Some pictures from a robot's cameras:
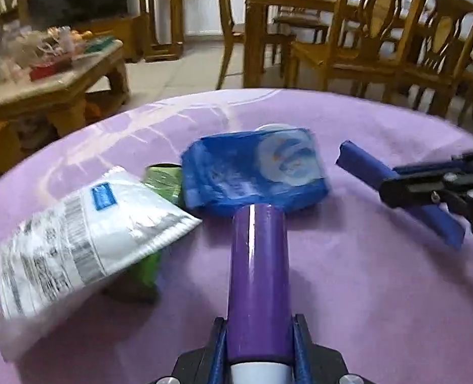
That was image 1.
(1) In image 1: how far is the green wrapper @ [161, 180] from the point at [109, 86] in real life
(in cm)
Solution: 217.7
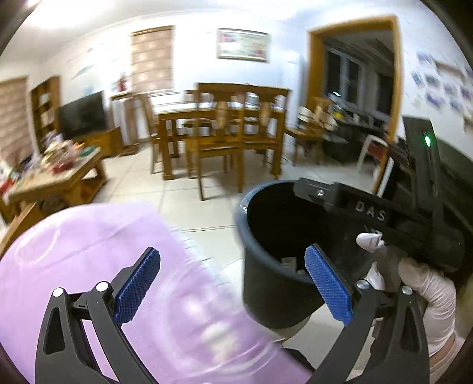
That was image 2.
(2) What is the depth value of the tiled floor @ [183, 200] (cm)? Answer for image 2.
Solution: 167.7
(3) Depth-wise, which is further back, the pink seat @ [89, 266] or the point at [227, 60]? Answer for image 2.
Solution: point at [227, 60]
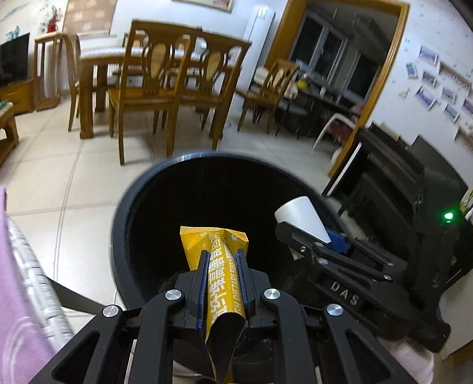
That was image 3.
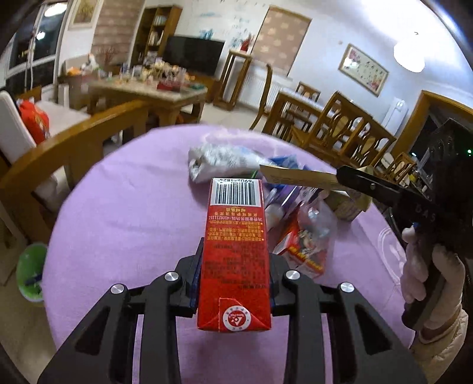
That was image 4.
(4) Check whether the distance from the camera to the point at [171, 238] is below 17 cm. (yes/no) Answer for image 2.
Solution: No.
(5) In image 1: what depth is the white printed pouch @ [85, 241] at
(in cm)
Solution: 11.7
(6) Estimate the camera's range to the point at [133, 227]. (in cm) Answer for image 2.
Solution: 27.8
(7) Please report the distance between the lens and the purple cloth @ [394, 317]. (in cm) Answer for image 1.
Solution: 12.6
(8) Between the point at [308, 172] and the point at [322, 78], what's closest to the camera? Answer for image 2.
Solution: point at [308, 172]
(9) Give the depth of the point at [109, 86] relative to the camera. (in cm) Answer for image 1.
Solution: 201.4
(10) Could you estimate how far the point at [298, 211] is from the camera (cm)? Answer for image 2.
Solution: 44.2
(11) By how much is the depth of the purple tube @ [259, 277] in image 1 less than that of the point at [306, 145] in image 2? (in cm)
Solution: 277.9
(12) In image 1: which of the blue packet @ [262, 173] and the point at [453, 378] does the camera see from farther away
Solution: blue packet @ [262, 173]
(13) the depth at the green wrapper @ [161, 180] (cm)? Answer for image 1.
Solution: 17.0
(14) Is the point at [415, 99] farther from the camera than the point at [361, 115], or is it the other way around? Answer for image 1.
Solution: point at [415, 99]
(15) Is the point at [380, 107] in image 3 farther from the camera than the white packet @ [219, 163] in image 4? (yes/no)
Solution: Yes.
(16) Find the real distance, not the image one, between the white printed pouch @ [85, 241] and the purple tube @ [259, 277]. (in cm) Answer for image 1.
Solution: 7.2
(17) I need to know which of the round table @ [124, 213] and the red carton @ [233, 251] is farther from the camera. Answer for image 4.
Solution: round table
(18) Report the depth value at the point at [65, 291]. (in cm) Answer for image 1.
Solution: 10.3
